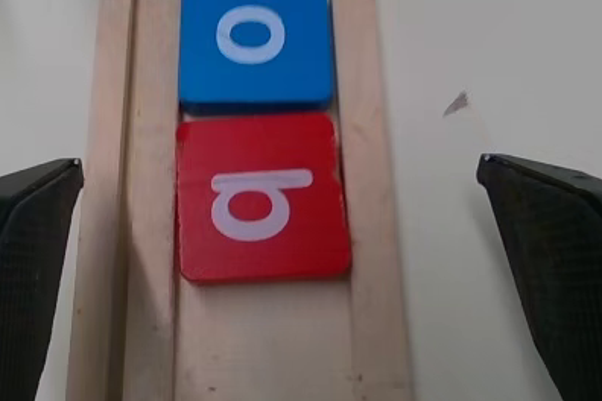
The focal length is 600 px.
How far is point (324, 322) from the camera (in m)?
0.11
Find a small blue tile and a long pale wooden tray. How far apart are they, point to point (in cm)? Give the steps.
Small blue tile: pixel (254, 34), depth ≈ 13.2 cm
Long pale wooden tray: pixel (275, 383), depth ≈ 11.0 cm
Difference in the image plane ≈ 6.8 cm
Depth difference = 13.2 - 11.0 = 2.2 cm
Total distance = sqrt(difference in the image plane^2 + depth difference^2) = sqrt(6.8^2 + 2.2^2) = 7.1 cm
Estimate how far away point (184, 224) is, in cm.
11.5
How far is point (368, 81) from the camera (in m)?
0.14
